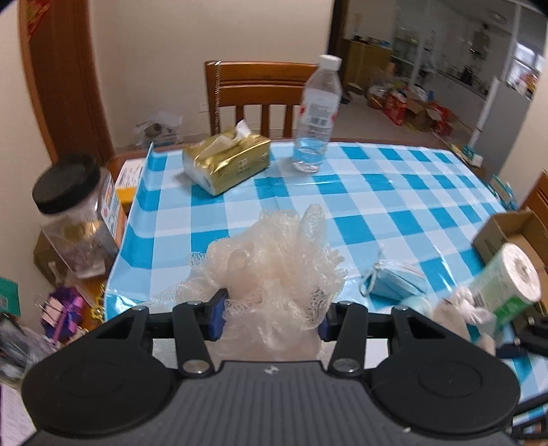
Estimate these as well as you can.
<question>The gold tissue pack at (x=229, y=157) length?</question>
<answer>It's about 0.156 m long.</answer>
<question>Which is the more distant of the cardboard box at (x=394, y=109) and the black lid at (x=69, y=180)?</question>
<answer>It would be the cardboard box.</answer>
